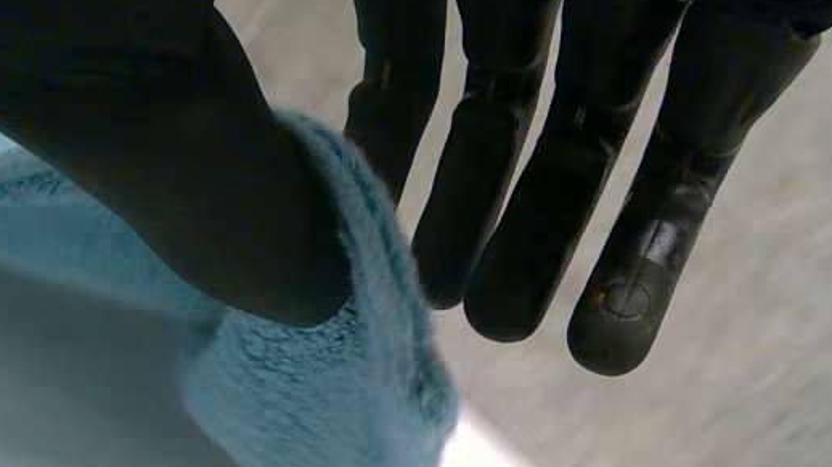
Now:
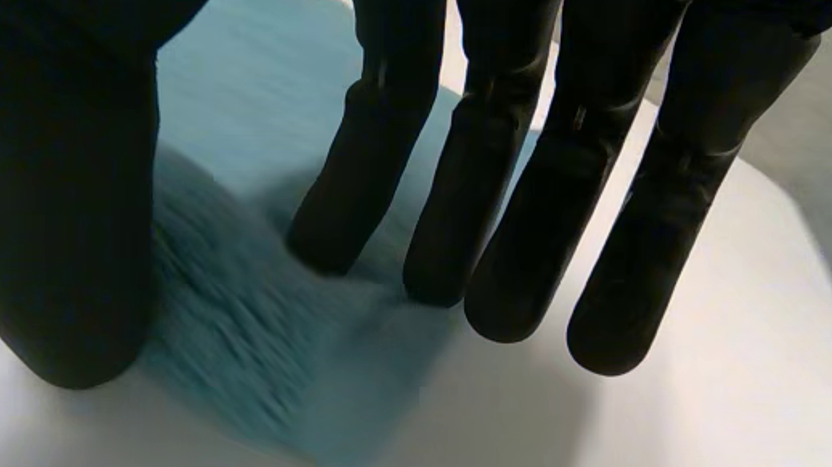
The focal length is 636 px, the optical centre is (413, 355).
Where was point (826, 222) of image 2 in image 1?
out of view
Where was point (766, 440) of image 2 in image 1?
out of view
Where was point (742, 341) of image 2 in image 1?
out of view
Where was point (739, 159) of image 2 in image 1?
out of view
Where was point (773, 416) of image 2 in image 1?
out of view
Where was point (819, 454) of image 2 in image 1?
out of view
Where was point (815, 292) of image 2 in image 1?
out of view
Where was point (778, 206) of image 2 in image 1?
out of view
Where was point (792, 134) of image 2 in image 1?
out of view
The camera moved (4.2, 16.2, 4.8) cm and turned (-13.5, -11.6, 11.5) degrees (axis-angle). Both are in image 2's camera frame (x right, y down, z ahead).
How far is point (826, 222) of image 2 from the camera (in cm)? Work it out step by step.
Match in image 1: out of view, so can't triangulate
Depth by eye ≈ 57.9 cm
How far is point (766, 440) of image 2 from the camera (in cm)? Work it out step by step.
Match in image 1: out of view, so can't triangulate
Depth by eye ≈ 21.2 cm
